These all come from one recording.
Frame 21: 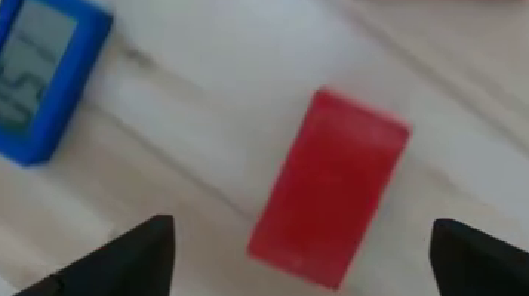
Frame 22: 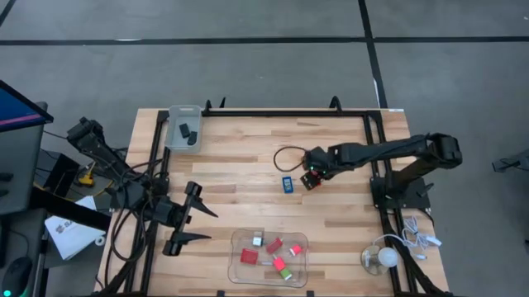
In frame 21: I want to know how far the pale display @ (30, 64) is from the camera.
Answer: 16.2 centimeters
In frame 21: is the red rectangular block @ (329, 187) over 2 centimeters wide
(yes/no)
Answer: Yes
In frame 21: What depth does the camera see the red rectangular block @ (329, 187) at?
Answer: 16.2 centimeters
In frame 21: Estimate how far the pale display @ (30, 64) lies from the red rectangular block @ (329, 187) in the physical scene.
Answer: 11.0 centimeters
